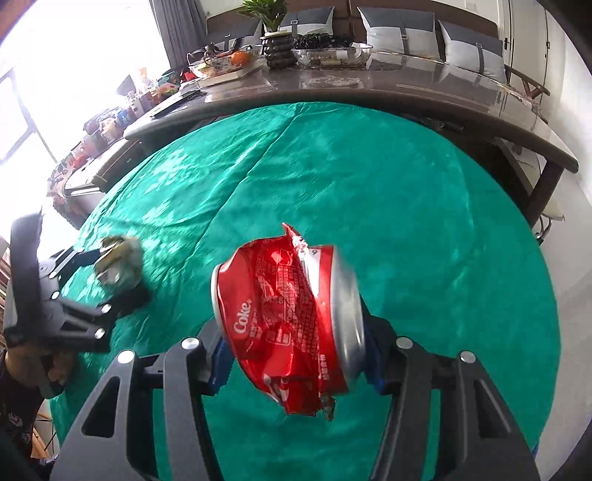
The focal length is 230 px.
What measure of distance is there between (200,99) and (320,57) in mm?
330

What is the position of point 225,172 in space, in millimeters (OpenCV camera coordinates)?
(-85, -89, 262)

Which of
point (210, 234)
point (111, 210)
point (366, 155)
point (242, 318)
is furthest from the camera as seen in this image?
point (111, 210)

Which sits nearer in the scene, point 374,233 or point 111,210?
point 374,233

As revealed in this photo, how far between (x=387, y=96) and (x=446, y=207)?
256 mm

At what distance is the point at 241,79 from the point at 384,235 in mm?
636

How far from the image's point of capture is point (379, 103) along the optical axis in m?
0.322

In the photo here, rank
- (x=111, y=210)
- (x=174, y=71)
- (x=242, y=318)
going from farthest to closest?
1. (x=174, y=71)
2. (x=111, y=210)
3. (x=242, y=318)

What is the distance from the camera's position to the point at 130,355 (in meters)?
0.061

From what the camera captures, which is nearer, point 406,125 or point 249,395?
point 249,395

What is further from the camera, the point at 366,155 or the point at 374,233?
the point at 366,155

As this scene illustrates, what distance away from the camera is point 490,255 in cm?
14.6

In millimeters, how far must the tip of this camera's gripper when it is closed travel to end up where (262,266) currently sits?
46

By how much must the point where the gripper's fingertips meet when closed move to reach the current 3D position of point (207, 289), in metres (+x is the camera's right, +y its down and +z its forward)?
(-0.071, -0.001, 0.041)

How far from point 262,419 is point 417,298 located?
0.131 metres

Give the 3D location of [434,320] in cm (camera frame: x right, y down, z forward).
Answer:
(9.7, 5.2, 13.0)

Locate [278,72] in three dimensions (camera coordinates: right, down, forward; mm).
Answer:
(-45, -488, 506)

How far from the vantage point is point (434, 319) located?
13.0cm

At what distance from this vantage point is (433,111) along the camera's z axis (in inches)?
11.65

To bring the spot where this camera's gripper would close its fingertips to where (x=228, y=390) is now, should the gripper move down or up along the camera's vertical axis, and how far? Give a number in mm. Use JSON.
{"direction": "down", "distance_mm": 59}

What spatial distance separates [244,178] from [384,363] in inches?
9.23

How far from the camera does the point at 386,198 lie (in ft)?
0.660

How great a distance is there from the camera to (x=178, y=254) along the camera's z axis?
0.197 metres

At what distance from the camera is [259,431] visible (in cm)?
10.5

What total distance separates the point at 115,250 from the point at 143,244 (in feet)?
0.224

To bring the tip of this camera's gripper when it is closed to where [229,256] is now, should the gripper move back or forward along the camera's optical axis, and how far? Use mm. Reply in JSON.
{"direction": "forward", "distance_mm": 58}

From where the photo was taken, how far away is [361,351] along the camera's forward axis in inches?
2.79
